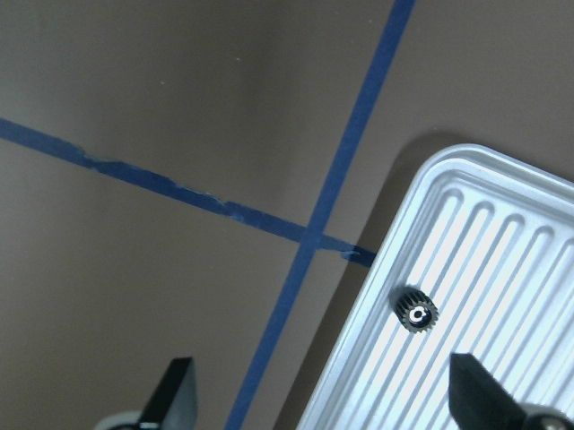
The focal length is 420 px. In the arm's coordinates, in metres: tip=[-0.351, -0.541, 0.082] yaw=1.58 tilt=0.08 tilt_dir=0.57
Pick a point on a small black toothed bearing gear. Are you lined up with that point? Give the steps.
Small black toothed bearing gear: at (415, 309)
Going straight down, the gripper lands at: (303, 290)
Error right in the image ≈ 0.061 m
Error up in the image ≈ -0.009 m
Image right, in the arm's axes = (cos(yaw), sin(yaw)) = (cos(1.58), sin(1.58)) = (-0.009, 1.000)
Image up, in the arm's axes = (-sin(yaw), cos(yaw)) = (-1.000, -0.009)
Move = error right × image right + error up × image up = 0.061 × (-0.009, 1.000) + (-0.009) × (-1.000, -0.009) = (0.008, 0.061) m
Target = tip + move = (-0.351, -0.541) + (0.008, 0.061) = (-0.343, -0.480) m
Distance to move = √(0.008² + 0.061²) = 0.062 m
Lined up (within 0.02 m)? 0.062 ≥ 0.02, so no
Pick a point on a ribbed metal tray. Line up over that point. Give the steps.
Ribbed metal tray: at (481, 235)
Going straight down, the gripper lands at: (303, 290)
Error right in the image ≈ 0.100 m
Error up in the image ≈ 0.031 m
Image right, in the arm's axes = (cos(yaw), sin(yaw)) = (cos(1.58), sin(1.58)) = (-0.009, 1.000)
Image up, in the arm's axes = (-sin(yaw), cos(yaw)) = (-1.000, -0.009)
Move = error right × image right + error up × image up = 0.100 × (-0.009, 1.000) + 0.031 × (-1.000, -0.009) = (-0.032, 0.100) m
Target = tip + move = (-0.351, -0.541) + (-0.032, 0.100) = (-0.383, -0.441) m
Distance to move = √((-0.032)² + 0.100²) = 0.105 m
Lined up before moving (within 0.02 m)? 0.105 ≥ 0.02, so no
